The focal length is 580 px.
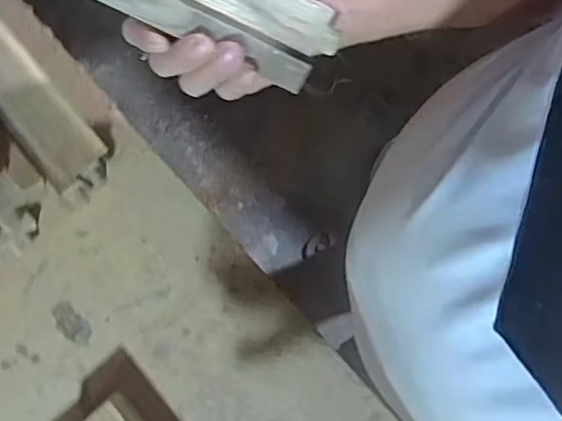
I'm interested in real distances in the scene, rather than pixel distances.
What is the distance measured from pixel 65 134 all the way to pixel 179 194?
12.8 centimetres

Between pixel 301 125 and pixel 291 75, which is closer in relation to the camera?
pixel 291 75

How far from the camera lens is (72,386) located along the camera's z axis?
0.52 metres

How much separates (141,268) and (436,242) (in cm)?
30.5

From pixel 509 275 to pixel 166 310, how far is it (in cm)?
33.7

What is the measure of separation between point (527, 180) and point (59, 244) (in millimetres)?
413

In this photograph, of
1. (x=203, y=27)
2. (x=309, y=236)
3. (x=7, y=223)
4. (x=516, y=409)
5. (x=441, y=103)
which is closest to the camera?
(x=516, y=409)

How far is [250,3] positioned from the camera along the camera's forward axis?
36.1cm

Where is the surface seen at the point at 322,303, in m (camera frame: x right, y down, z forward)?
(0.089, 0.204, 1.358)

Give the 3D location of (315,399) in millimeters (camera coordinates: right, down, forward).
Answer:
(29, 163, 538)

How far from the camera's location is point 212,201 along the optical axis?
137.6cm

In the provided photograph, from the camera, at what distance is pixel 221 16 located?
1.185 feet

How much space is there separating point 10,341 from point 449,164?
1.349 feet

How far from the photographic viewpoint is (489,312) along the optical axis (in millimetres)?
293

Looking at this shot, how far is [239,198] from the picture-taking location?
1380 millimetres

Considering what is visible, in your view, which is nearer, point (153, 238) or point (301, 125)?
point (153, 238)

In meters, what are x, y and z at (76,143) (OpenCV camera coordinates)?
(-0.167, -0.055, 0.466)

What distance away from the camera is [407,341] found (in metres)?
0.35

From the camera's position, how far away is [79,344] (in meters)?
0.53

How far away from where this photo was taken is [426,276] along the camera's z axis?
0.33 metres

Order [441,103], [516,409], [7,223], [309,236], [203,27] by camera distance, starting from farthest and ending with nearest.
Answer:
[309,236] > [7,223] > [441,103] > [203,27] > [516,409]

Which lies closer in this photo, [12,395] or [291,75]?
[291,75]

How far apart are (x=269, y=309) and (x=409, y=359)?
211 millimetres
